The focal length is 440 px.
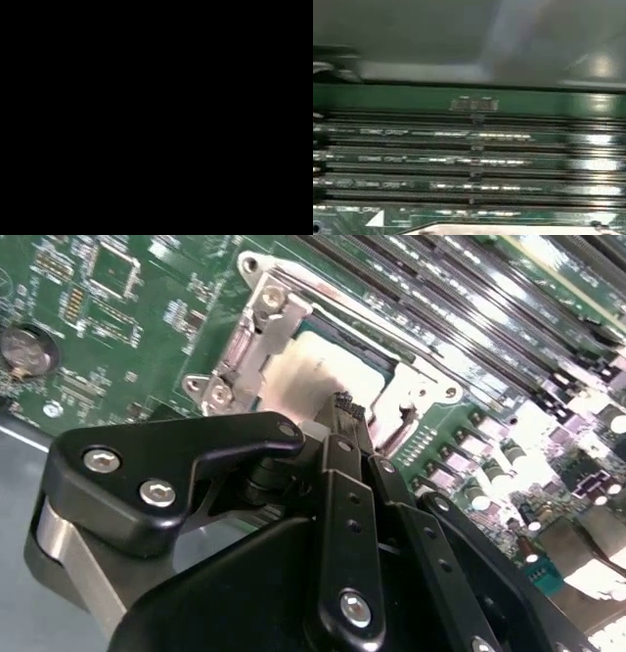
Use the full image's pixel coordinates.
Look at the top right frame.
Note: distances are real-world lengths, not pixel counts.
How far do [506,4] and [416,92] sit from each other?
3.27 inches

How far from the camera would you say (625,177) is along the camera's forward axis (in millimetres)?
173

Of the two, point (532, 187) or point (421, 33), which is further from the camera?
point (532, 187)

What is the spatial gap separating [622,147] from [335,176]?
4.38 inches

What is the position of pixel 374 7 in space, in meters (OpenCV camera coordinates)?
(-0.022, -0.025, 0.103)

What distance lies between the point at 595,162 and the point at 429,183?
0.214 ft

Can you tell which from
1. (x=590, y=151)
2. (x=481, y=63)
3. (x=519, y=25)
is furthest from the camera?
(x=590, y=151)

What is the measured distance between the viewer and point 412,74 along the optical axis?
17.1 centimetres

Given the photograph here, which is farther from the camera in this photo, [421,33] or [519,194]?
[519,194]

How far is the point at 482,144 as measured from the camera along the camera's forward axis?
0.172 meters

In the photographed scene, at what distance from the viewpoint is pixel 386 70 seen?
170 millimetres

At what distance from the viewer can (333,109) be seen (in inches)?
6.73

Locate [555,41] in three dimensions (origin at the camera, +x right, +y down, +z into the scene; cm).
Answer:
(2.3, -2.0, 11.7)

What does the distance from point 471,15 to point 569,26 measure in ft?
0.075

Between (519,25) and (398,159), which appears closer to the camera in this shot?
(519,25)

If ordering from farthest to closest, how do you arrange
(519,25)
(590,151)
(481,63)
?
(590,151), (481,63), (519,25)

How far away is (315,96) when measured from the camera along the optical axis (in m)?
0.171

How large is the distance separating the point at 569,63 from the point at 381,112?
0.073 meters

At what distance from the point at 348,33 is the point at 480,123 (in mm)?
66

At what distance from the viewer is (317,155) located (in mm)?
167

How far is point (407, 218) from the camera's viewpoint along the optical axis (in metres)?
0.169

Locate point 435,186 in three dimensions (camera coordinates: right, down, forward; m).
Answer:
(-0.013, 0.027, 0.170)

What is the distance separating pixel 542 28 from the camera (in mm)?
106
